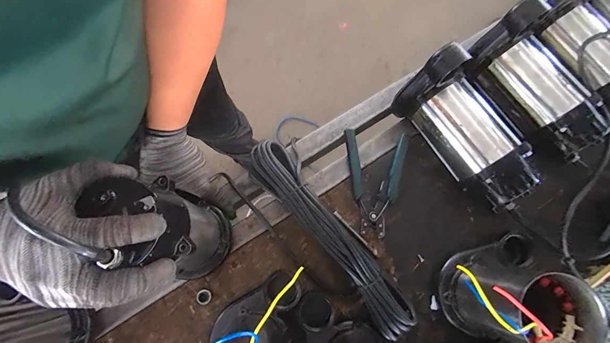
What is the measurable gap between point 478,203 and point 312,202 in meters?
0.281

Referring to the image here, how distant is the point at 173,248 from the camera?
29.9cm

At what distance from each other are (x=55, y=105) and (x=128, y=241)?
0.429 ft

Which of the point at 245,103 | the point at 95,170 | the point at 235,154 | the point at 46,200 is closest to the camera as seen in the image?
the point at 46,200

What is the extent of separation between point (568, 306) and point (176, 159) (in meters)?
0.537

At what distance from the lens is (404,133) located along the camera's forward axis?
0.537m

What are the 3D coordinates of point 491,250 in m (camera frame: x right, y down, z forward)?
(0.289, 0.122, 0.476)

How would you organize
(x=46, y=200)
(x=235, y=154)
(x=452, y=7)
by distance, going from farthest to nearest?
(x=452, y=7) > (x=235, y=154) > (x=46, y=200)

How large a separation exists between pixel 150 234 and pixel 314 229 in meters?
0.258

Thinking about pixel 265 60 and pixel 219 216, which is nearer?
pixel 219 216

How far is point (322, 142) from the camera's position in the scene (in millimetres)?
541

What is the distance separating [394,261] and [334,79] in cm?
121.2

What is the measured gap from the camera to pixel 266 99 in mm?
1495

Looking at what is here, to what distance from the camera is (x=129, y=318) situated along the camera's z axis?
45.4 cm

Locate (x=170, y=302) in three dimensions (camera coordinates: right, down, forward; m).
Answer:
(-0.207, 0.201, 0.471)

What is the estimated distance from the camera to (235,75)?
1.472 meters

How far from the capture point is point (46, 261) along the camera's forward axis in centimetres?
23.1

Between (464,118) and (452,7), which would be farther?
(452,7)

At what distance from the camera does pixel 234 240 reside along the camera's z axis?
0.500 m

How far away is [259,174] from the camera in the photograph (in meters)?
0.488

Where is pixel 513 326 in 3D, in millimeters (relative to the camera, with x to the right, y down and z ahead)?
(206, 153, 304)

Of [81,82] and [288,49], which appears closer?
[81,82]

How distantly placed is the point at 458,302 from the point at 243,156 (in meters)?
0.856
